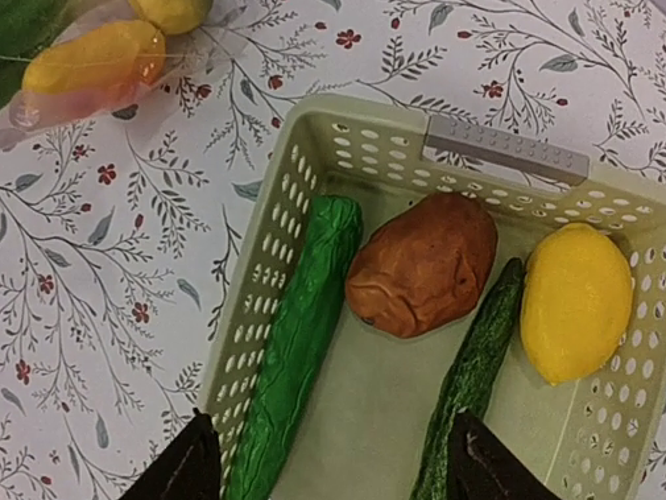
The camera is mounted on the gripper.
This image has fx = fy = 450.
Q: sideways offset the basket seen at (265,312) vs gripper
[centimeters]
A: 3.2 to the left
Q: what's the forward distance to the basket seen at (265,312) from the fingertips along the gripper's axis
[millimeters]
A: 119
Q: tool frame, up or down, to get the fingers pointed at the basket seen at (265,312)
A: down
